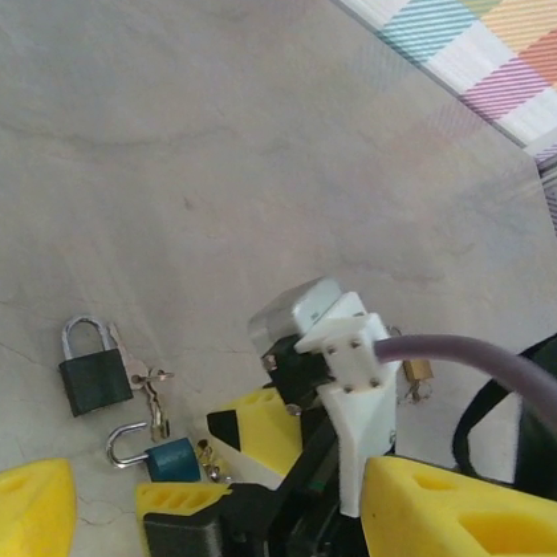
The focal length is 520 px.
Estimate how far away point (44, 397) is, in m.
0.256
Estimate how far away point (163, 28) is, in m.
0.405
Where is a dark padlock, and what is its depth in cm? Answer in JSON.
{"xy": [96, 381], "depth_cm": 26.3}
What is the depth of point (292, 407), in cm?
18.1
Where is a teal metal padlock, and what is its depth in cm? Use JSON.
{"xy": [170, 460], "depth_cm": 27.2}
